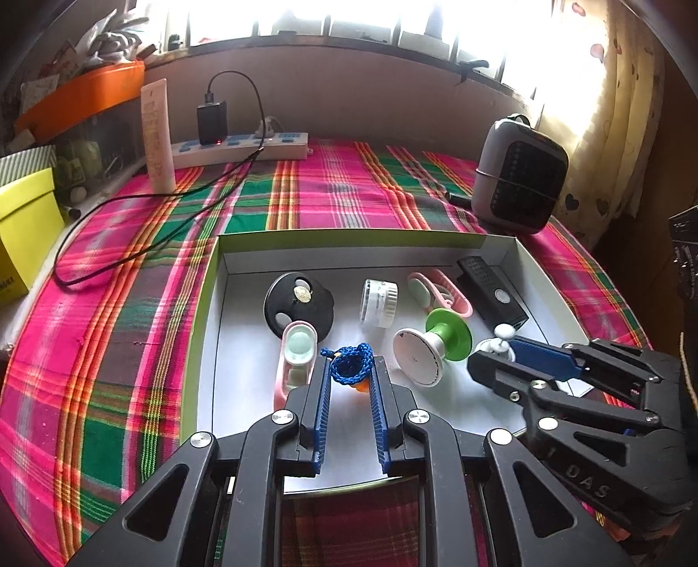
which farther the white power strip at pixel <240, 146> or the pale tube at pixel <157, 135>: the white power strip
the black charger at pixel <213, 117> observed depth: 30 centimeters
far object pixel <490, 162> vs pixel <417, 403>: pixel <490, 162>
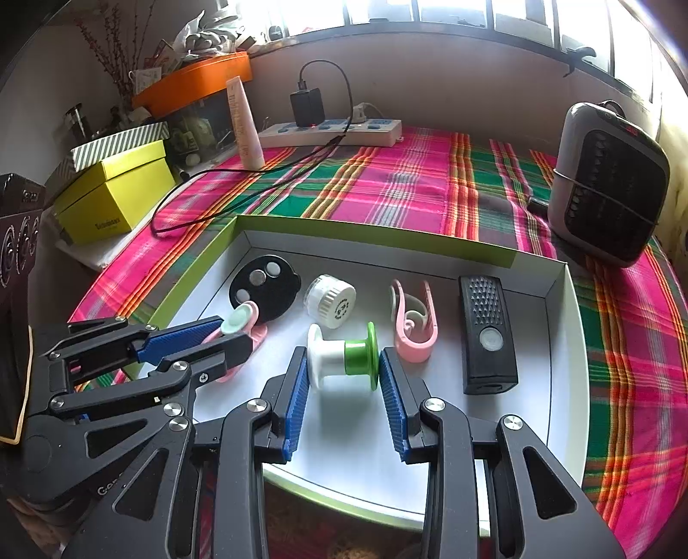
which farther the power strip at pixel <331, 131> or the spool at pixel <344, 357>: the power strip
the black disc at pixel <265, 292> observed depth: 16 centimeters
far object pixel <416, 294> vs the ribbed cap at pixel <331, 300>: pixel <416, 294>
